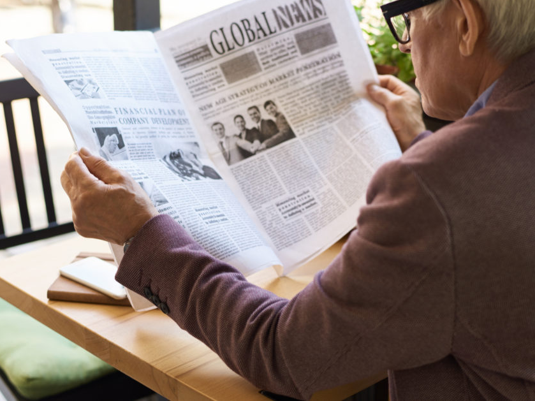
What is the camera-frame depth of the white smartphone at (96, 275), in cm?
90.9
